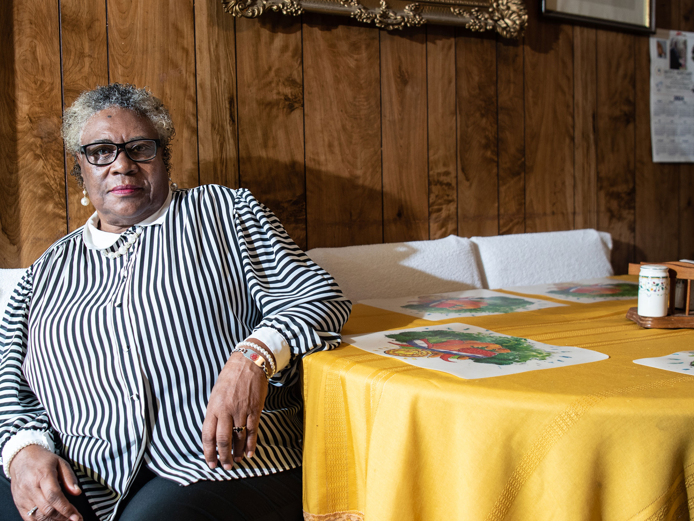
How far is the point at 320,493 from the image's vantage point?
3.69 ft

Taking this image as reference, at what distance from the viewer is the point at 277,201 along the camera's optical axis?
77.0 inches

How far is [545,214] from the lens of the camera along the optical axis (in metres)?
2.51

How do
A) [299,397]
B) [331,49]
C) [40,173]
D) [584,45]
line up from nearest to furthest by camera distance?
[299,397], [40,173], [331,49], [584,45]

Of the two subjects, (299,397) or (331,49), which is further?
(331,49)

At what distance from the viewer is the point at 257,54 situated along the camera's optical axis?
1.90m

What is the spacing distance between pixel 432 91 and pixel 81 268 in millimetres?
1291

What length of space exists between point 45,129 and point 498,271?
4.46 feet

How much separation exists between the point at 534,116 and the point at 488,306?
105 centimetres

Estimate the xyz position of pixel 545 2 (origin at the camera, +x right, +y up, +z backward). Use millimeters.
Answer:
(675, 879, -2397)

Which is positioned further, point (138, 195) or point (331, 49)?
point (331, 49)

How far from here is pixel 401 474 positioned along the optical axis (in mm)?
973

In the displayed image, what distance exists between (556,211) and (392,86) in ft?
2.70

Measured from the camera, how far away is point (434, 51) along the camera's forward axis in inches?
86.3

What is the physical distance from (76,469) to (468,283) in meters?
1.26

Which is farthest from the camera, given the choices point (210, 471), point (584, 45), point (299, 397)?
point (584, 45)

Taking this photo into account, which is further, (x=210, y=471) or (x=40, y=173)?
(x=40, y=173)

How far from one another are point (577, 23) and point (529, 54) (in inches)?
10.3

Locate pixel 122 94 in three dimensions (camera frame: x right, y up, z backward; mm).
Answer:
(-480, 354, -1440)

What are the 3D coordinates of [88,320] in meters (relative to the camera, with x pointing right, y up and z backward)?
(-0.48, -0.11, -1.26)

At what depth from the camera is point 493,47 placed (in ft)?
7.62

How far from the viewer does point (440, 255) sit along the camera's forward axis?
6.78 ft

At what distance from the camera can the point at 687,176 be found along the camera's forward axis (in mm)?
2928
